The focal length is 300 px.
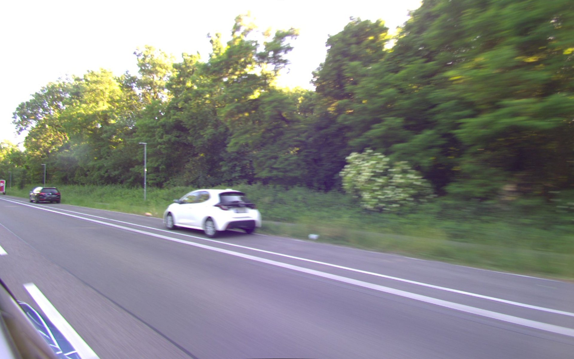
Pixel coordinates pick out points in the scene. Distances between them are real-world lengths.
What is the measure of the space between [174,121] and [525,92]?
88.8 ft

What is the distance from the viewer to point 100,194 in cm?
3350

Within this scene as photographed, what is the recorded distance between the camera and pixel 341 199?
14514 mm

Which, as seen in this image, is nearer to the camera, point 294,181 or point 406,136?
point 406,136

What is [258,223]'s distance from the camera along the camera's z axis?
9.82m

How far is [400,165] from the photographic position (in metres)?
12.2

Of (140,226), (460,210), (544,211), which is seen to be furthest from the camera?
(140,226)

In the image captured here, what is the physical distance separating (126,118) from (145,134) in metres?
9.76

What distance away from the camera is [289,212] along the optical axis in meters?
14.7

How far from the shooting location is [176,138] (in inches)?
1157

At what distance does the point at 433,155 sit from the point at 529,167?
4.91 metres

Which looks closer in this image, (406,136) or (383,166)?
(383,166)

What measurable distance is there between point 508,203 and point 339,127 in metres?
8.98

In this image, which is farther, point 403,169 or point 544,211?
point 403,169

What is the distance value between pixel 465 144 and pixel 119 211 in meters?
19.1

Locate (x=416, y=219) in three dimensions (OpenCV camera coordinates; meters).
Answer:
(4.92, 1.46, 11.01)

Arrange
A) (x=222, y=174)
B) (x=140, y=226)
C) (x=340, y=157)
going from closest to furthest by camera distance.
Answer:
(x=140, y=226)
(x=340, y=157)
(x=222, y=174)

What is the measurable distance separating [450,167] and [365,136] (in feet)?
14.3

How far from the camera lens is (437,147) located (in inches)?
452

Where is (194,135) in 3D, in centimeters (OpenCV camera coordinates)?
(-915, -434, 3096)

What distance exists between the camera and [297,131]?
58.3 feet

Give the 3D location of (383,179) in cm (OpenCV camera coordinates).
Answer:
(414, 4, 1225)

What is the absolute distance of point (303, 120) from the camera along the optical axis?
21013 mm
